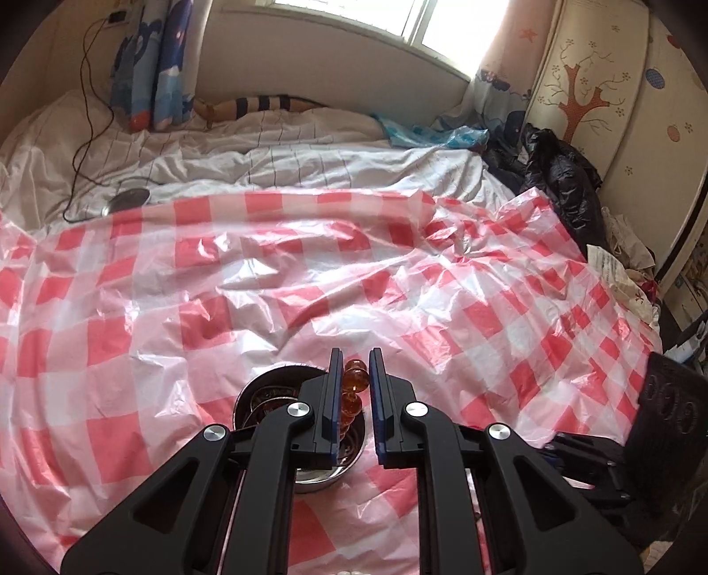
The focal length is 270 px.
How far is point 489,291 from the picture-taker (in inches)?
15.53

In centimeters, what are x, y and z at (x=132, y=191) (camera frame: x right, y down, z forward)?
(-39.9, -17.5, 35.2)

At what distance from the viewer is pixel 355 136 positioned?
30.01 inches

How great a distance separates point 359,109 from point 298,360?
3.270ft

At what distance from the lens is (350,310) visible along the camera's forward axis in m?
0.322

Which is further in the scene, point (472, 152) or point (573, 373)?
point (472, 152)

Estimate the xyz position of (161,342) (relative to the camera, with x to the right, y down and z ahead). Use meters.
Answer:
(-0.179, 0.051, 0.208)

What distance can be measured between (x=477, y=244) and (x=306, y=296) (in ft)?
1.363

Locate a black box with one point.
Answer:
[667, 416]

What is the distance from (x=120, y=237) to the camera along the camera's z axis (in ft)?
0.929

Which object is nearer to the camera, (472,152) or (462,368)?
(462,368)

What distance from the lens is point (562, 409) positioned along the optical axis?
10.01 inches

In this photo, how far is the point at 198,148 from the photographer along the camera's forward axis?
1.704 ft

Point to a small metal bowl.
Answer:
[319, 476]

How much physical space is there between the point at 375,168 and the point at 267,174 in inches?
9.93

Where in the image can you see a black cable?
(91, 138)

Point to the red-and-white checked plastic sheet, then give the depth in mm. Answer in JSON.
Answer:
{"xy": [221, 288], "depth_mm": 280}

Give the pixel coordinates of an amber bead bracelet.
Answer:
(354,389)

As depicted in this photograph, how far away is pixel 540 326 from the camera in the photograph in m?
0.368

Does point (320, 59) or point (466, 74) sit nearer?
point (320, 59)

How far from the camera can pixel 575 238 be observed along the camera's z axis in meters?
0.607

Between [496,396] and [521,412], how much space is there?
0.058 meters
